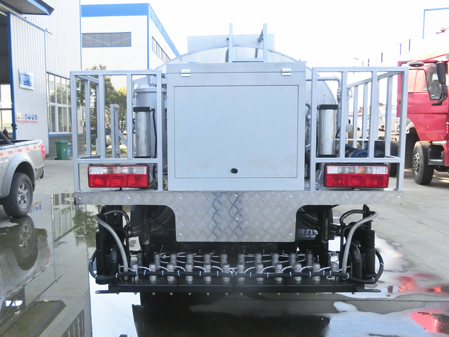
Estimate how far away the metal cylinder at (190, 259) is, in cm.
232.8
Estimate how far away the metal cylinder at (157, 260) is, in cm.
233.4
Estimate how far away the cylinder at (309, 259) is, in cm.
218.0
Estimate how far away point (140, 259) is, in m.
2.18
